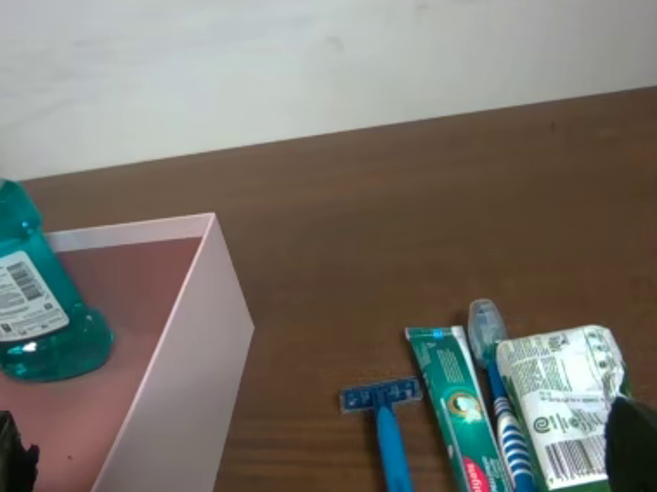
**What is the projected distance from the fingertips to the blue razor at (375,399) along the approach direction (mm)? No need to be exact. Don't use digits.**
One hundred sixty-two millimetres

**Q: lateral offset of the blue razor at (375,399) from the end effector's fingertips. (in mm) No need to be exact. Don't use digits.**
Forty-three millimetres right

